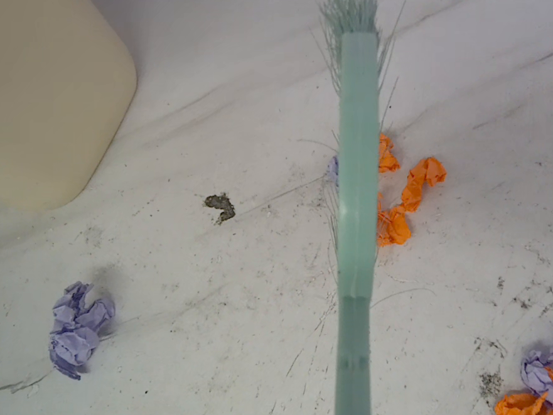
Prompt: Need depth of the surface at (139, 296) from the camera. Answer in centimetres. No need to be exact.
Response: 38 centimetres

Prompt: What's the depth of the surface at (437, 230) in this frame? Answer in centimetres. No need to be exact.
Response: 32 centimetres

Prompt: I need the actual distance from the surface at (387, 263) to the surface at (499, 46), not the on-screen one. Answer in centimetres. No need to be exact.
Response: 21 centimetres

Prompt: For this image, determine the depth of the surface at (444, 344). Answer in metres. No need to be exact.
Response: 0.29 metres

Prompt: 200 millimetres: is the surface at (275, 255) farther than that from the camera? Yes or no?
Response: yes

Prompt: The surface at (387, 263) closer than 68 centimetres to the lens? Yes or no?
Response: yes

